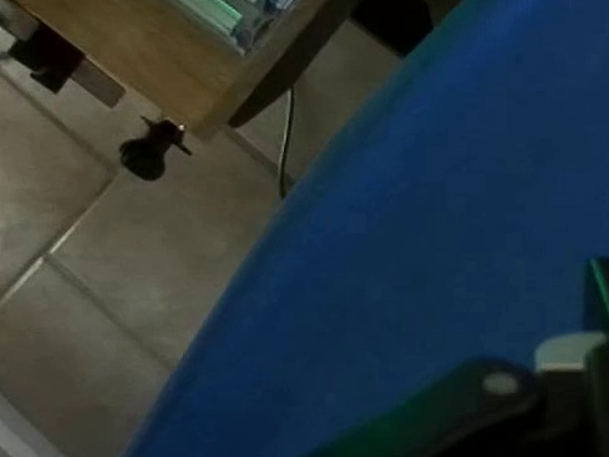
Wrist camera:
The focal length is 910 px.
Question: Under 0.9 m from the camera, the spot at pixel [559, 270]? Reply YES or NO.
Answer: YES

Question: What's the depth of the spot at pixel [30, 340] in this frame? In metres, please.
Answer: I'd say 1.427 m.

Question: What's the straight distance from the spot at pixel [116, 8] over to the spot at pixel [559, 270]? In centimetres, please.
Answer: About 33.2 cm.

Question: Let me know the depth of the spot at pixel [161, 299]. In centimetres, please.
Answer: About 140.2 cm.

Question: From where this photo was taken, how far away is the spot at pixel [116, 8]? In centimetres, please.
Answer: Depth: 58.5 cm.

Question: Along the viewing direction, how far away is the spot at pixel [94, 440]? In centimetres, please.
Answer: 138.8 cm from the camera.

